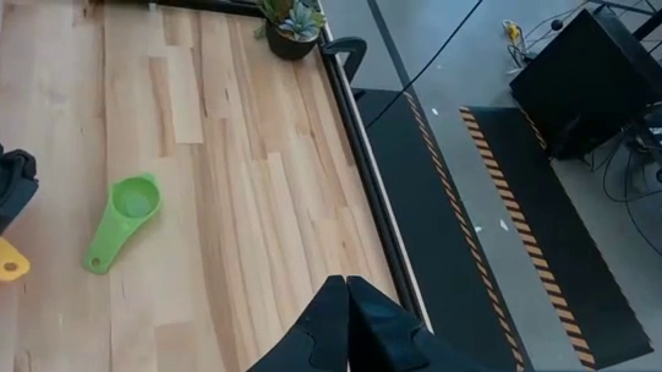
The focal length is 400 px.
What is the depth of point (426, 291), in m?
1.624
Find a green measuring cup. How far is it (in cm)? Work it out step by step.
Pixel: (135, 195)
Endpoints: (84, 257), (153, 176)
Span in pixels = sqrt((153 - 84)^2 + (257 - 176)^2) = 106 px
Physical span: about 12.9 cm
Depth = focal length * physical span / span in pixels = 400 * 12.9 / 106 = 48.7 cm
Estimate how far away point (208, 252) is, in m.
0.535
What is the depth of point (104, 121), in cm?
57.5
